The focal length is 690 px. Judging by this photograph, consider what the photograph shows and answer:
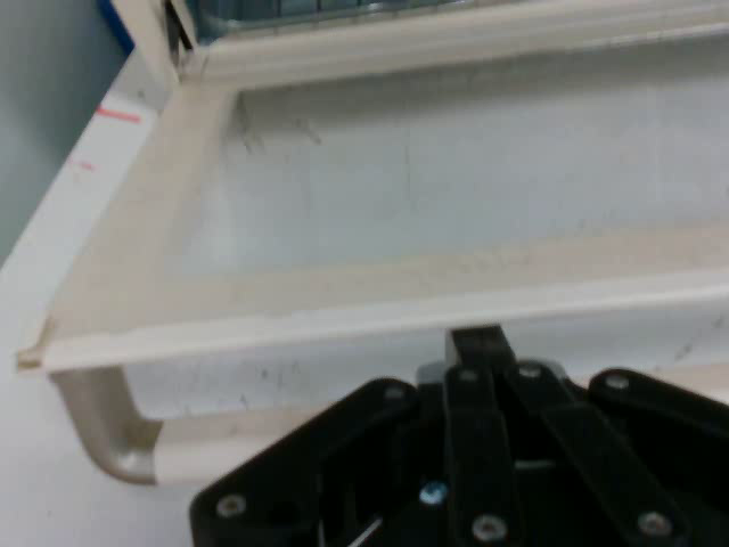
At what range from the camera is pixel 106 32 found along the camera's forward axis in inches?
24.45

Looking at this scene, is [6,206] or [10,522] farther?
[6,206]

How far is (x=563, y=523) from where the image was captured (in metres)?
0.107

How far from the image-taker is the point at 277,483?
0.372 feet

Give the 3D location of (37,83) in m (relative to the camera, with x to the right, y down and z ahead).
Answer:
(-0.256, -0.147, 0.542)

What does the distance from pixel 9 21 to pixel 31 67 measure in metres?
0.038

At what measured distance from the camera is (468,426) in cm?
12.0

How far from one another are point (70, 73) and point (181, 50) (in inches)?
10.13

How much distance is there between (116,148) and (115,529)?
0.752 ft

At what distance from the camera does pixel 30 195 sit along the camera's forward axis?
549 mm

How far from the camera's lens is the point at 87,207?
399mm

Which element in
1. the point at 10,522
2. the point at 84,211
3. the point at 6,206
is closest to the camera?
the point at 10,522

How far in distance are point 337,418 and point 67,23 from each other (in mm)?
550

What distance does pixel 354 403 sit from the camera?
137 mm

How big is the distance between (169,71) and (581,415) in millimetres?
319

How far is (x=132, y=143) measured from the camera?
422 mm

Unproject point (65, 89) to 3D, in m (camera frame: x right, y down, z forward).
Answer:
(-0.248, -0.152, 0.575)

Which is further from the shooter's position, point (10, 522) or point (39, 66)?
point (39, 66)

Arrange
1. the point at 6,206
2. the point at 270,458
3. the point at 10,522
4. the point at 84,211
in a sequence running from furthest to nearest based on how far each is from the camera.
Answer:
1. the point at 6,206
2. the point at 84,211
3. the point at 10,522
4. the point at 270,458

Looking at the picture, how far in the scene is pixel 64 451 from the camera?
1.040ft

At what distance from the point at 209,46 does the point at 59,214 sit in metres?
0.130

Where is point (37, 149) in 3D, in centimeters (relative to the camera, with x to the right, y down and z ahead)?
(-25.9, -9.7, 54.9)
